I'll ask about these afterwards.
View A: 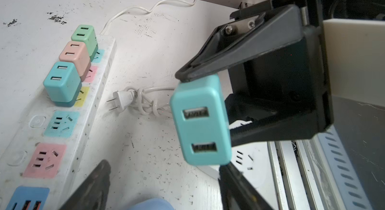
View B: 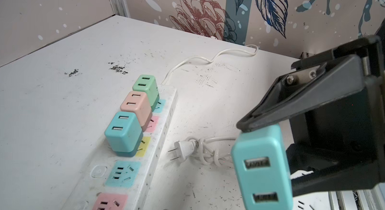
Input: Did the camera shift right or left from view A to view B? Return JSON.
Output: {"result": "left"}
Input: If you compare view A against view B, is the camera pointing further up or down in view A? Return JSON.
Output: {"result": "down"}
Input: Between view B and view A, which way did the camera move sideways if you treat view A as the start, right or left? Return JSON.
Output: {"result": "left"}
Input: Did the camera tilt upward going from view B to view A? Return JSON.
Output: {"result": "no"}
